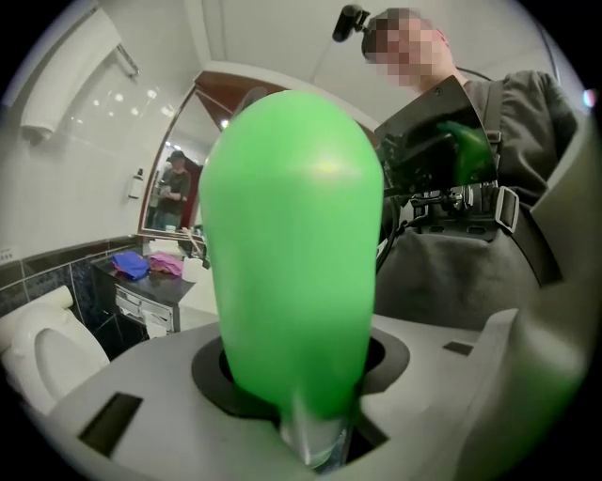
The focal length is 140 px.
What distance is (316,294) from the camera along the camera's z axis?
1.80 inches

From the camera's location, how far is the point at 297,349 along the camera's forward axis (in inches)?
1.77

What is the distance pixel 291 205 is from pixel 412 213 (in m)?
0.255

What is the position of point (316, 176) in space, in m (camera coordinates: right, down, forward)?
(0.005, -0.019, 0.043)

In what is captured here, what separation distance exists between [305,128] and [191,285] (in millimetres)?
778

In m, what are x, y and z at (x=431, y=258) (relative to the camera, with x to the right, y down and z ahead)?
(0.166, 0.031, 0.140)

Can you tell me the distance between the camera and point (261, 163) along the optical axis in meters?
0.042

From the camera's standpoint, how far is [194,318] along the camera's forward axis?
17.01 inches

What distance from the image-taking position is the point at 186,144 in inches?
64.74

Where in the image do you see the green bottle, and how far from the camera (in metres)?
(291, 244), 0.044 metres

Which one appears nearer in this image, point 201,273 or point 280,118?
point 280,118

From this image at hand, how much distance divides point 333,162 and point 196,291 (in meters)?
0.731

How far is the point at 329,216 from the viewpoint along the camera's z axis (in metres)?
0.045

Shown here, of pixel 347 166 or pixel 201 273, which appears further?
pixel 201 273

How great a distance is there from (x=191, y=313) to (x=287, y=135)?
662mm

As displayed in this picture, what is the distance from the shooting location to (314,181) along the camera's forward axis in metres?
0.043

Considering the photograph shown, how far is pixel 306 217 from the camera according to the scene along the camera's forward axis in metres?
0.043

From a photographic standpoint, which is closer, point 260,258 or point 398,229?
point 260,258
